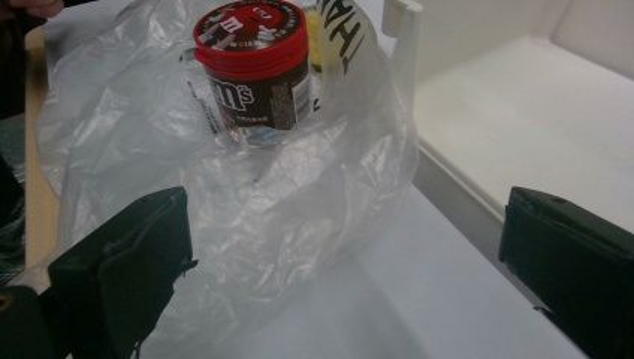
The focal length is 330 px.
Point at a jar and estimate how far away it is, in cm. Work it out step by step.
Location: (254, 63)
Endpoints: (204, 65), (307, 65)
Size in the image = 307 - 204 = 103 px
True size: about 5.7 cm
Depth = focal length * true size / size in the image = 330 * 5.7 / 103 = 18.3 cm
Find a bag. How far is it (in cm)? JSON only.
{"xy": [247, 202], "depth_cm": 15.9}
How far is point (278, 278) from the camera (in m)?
0.130
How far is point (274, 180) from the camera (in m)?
0.167
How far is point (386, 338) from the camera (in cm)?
14.6
